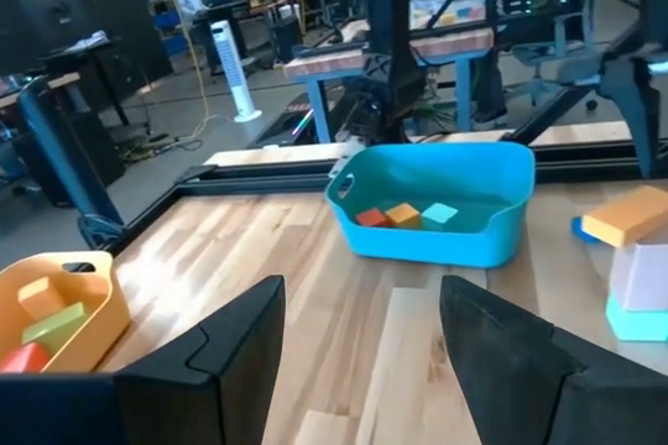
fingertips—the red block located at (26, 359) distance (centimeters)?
roughly 41.7 cm
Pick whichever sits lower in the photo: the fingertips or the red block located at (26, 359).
the red block located at (26, 359)
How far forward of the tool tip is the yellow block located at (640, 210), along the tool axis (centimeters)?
roughly 15.9 cm
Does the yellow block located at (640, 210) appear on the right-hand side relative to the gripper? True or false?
true
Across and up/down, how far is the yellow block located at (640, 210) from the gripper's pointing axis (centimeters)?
right: 19.8 cm, down: 2.6 cm
